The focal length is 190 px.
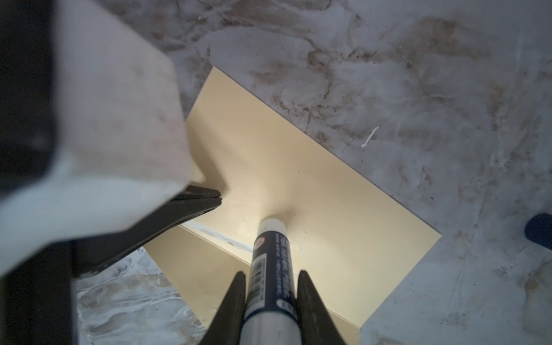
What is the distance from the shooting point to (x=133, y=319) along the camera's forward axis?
0.570ft

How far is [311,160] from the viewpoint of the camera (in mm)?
146

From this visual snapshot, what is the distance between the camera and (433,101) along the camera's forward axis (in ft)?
0.459

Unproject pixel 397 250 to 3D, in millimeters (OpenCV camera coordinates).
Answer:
(109, 64, 167)

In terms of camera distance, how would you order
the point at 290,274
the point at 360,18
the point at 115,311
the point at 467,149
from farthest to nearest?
the point at 115,311, the point at 467,149, the point at 360,18, the point at 290,274

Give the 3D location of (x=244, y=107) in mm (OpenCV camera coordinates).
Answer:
(-19, -42, 136)

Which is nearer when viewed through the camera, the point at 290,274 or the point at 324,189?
the point at 290,274

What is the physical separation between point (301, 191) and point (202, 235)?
86mm

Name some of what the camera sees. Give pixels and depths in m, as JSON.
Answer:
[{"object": "glue stick", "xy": [270, 248], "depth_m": 0.110}]

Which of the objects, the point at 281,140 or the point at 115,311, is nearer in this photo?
the point at 281,140

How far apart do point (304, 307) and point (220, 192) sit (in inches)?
3.87

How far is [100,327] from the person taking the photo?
0.573 ft

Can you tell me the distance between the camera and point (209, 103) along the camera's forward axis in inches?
5.28

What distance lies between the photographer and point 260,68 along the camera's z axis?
0.428 ft

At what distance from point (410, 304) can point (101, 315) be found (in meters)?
0.282

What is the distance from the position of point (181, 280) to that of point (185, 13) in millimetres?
184

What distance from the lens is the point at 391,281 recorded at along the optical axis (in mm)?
174

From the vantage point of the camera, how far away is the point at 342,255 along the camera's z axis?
16.5 centimetres
